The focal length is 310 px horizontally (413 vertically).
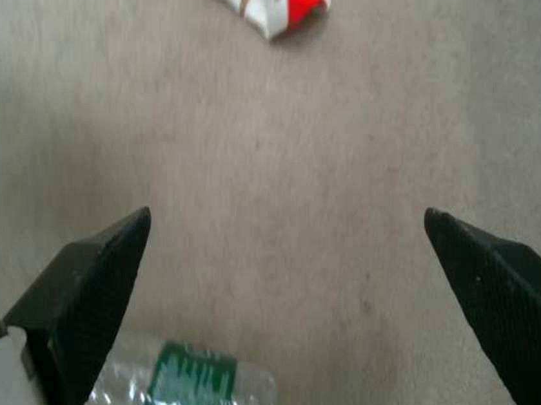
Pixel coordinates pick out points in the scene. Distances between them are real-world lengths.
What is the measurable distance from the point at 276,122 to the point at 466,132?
0.211 meters

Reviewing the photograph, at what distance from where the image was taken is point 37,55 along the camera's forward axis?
29.8 centimetres

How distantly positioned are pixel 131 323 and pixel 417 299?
0.249 metres

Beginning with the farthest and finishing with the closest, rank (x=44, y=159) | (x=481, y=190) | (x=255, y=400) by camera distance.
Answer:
(x=481, y=190)
(x=44, y=159)
(x=255, y=400)

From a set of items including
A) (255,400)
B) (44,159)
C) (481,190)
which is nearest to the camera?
(255,400)

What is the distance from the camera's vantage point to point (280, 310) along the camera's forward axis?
0.890 ft

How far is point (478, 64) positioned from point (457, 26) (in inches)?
1.70

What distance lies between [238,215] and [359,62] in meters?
0.181

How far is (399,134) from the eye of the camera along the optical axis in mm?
327

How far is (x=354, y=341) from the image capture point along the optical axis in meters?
0.269

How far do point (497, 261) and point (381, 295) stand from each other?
204 mm

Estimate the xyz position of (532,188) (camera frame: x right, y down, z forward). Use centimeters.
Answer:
(27.8, -1.1, 34.0)

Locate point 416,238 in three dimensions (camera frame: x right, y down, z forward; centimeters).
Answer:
(13.9, 2.6, 30.4)

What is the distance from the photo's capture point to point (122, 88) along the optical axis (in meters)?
0.287

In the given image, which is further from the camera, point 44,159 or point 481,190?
point 481,190

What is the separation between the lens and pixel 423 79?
0.351 m

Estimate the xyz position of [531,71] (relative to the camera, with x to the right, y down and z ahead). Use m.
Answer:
(0.315, -0.119, 0.391)

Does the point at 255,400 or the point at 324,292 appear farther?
the point at 324,292

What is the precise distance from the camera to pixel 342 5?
14.09 inches

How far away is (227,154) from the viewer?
29.3 centimetres

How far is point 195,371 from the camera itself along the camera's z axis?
0.651 feet

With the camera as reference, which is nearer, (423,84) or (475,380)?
(475,380)

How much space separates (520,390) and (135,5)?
1.149ft
